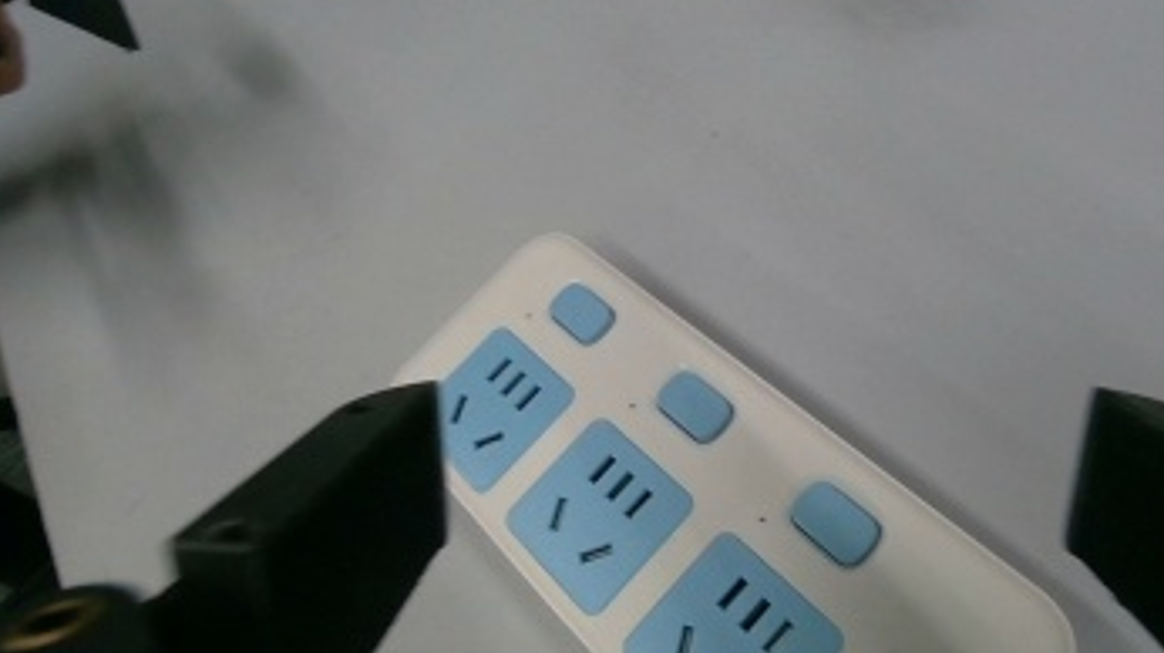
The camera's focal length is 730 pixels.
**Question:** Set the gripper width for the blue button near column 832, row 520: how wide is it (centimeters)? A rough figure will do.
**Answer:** 1 centimetre.

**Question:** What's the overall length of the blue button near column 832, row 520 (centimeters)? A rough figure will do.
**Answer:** 2 centimetres.

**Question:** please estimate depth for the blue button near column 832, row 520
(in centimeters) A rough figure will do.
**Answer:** 15 centimetres.

